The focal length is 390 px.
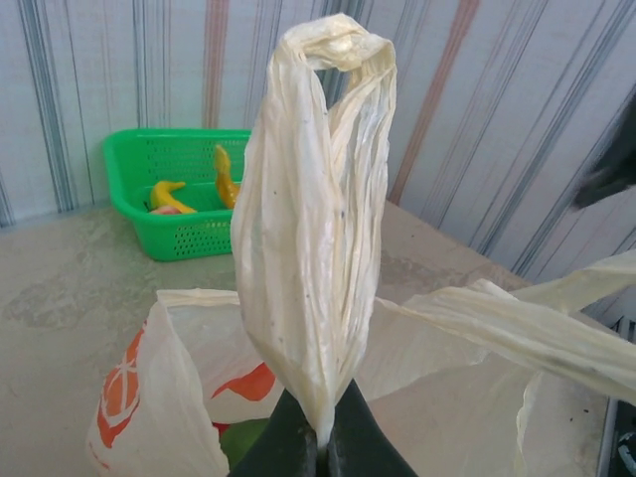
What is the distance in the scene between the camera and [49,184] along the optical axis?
1.854ft

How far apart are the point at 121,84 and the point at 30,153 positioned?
0.159 meters

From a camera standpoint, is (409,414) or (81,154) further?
(81,154)

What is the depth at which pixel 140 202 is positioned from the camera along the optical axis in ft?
2.059

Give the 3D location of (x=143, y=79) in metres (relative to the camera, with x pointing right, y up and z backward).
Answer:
(-0.264, 0.242, -0.596)

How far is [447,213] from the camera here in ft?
2.671

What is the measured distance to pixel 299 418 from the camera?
0.066 metres

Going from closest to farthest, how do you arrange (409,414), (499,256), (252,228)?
(252,228)
(409,414)
(499,256)

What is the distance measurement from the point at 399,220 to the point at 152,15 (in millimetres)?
542

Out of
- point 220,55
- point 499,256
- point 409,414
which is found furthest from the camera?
point 499,256

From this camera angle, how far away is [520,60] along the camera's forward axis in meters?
0.648

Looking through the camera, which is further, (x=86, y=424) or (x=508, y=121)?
(x=508, y=121)

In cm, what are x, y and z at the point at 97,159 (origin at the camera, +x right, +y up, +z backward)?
(-33.9, 12.0, -60.3)

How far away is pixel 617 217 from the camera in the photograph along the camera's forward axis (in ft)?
2.060

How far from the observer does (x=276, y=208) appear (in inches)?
3.26

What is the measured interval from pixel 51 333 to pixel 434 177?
703mm

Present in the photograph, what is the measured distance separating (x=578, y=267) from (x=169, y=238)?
68.8 centimetres

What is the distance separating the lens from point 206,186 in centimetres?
70.8

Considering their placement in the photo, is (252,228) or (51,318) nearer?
(252,228)

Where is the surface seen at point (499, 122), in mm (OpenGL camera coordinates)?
(336, 205, -698)

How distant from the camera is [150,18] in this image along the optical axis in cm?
55.7

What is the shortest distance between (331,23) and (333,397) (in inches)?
3.68
